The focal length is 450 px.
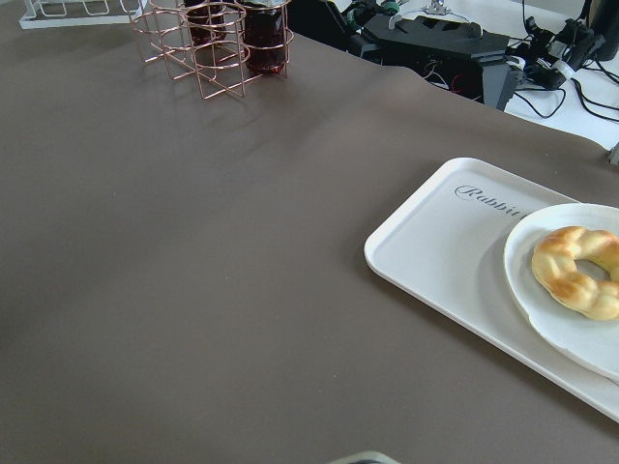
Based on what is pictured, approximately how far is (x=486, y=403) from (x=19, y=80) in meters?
0.82

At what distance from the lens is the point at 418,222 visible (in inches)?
19.29

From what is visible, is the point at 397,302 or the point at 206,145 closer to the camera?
the point at 397,302

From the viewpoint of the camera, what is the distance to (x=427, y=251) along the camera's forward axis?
0.46 m

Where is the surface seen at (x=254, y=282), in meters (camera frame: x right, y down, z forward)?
(-0.055, 0.052, 0.441)

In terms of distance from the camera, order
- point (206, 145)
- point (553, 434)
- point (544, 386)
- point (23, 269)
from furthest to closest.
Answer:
point (206, 145), point (23, 269), point (544, 386), point (553, 434)

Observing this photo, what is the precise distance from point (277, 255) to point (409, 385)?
182mm

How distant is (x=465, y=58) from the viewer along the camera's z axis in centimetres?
71.1

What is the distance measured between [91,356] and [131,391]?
0.05 m

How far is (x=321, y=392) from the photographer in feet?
1.19

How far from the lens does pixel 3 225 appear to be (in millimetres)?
502

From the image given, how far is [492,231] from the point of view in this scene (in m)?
0.48

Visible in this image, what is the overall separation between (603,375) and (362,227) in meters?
0.25

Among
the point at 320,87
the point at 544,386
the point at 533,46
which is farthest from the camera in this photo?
the point at 533,46

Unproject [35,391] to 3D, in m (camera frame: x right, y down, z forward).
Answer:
(-0.228, 0.133, 0.369)

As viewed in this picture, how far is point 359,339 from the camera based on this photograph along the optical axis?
39.6 centimetres

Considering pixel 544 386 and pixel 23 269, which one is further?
pixel 23 269

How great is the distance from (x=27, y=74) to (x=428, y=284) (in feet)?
2.41

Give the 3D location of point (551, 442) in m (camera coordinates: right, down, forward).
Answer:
(0.181, 0.159, 0.334)

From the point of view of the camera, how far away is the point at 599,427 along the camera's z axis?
34.1 centimetres

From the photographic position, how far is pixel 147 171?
563 mm

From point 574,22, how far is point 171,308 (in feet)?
2.87

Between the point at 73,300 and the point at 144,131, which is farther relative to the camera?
the point at 144,131
